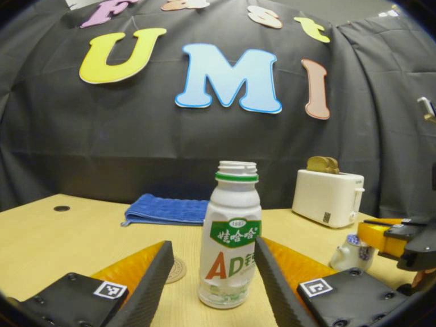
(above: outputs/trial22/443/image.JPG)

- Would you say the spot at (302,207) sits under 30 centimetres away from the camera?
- no
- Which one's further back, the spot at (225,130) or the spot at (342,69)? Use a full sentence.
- Ranking the spot at (225,130) and the spot at (342,69) by depth, the farther comes out as the spot at (342,69).
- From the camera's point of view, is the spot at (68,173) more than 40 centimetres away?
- yes
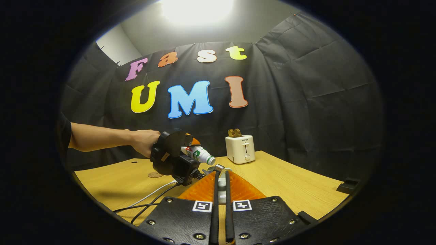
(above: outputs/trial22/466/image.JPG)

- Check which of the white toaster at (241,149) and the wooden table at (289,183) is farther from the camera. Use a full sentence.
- Ranking the white toaster at (241,149) and the wooden table at (289,183) by depth, the farther comes out as the white toaster.
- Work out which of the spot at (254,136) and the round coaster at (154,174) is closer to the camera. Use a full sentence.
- Of the round coaster at (154,174) and the spot at (254,136), the one nearer the lens is the round coaster at (154,174).
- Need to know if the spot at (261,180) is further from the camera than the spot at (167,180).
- no
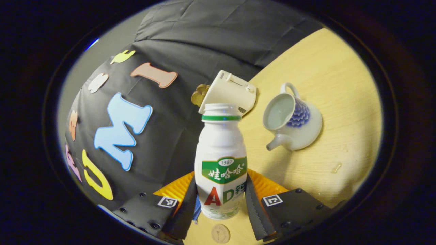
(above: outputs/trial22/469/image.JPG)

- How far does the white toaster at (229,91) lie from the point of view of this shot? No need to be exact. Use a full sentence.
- The range from the camera to the white toaster at (229,91) is 32 centimetres.
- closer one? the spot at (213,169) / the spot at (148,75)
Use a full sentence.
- Looking at the spot at (213,169) and the spot at (148,75), the camera sits closer to the spot at (213,169).
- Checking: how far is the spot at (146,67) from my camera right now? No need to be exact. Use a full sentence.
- The picture puts the spot at (146,67) at a depth of 50 centimetres.
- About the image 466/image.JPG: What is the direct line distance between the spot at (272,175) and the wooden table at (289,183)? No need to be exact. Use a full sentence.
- The distance separating the spot at (272,175) and the wooden table at (289,183) is roughly 10 centimetres.
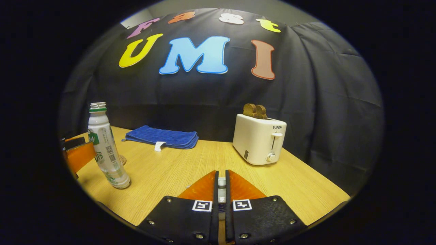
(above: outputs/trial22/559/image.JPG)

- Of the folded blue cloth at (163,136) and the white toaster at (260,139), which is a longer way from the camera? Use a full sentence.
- Of the folded blue cloth at (163,136) and the white toaster at (260,139), the camera is farther from the folded blue cloth.
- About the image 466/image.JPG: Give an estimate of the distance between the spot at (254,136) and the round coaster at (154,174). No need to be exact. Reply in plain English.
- Straight-line distance, the spot at (254,136) to the round coaster at (154,174): 75 centimetres.
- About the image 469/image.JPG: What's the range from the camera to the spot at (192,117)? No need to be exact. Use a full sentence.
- The range from the camera to the spot at (192,117) is 51 centimetres.
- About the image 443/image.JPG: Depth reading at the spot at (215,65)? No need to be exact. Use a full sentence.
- The camera is separated from the spot at (215,65) by 55 centimetres.
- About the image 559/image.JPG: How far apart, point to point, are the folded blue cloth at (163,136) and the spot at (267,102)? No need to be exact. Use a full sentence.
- Measured in 3D, the distance from the folded blue cloth at (163,136) to the spot at (267,102) is 57 centimetres.
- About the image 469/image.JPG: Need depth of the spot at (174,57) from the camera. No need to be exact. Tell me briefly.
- The spot at (174,57) is at a depth of 59 centimetres.
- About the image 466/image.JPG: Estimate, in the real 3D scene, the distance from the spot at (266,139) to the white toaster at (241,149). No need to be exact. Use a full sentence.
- Measured in 3D, the distance from the spot at (266,139) to the white toaster at (241,149) is 35 centimetres.
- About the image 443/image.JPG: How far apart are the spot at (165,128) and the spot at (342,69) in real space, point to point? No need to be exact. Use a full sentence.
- A string stretched from the spot at (165,128) to the spot at (342,69) would measure 98 centimetres.
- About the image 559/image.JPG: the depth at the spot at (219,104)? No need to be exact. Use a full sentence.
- The spot at (219,104) lies at roughly 52 centimetres from the camera.
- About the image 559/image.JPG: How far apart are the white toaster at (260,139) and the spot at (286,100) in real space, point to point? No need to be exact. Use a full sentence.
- A string stretched from the white toaster at (260,139) to the spot at (286,100) would measure 42 centimetres.
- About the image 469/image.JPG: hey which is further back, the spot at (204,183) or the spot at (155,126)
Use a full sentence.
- Of the spot at (204,183) and the spot at (155,126), the more distant from the viewpoint is the spot at (155,126).
